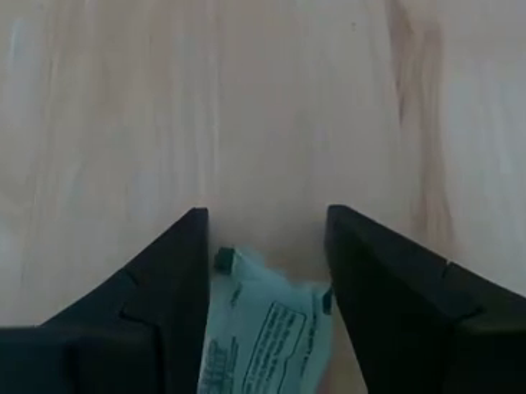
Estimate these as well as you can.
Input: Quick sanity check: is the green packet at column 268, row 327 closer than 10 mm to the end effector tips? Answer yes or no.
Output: No
